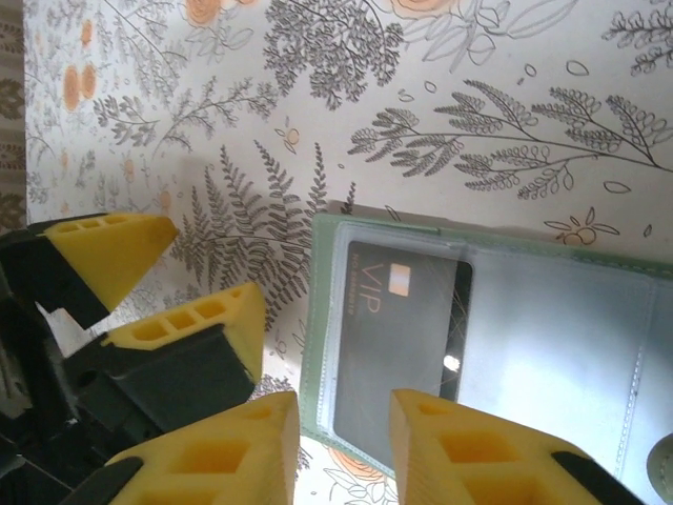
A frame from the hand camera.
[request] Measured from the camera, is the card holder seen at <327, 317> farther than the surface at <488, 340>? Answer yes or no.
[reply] yes
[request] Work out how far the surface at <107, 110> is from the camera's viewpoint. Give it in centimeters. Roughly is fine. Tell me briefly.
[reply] From the viewpoint of this photo, the surface at <107, 110> is 32 centimeters away.
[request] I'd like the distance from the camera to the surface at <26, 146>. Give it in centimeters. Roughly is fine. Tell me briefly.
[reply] Relative to the camera, the surface at <26, 146> sits at a depth of 47 centimeters.
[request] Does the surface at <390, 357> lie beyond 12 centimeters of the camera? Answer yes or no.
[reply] yes
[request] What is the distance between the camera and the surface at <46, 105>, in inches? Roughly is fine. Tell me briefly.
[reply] From the lens, the surface at <46, 105> is about 16 inches away.
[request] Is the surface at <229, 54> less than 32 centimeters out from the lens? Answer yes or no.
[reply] yes
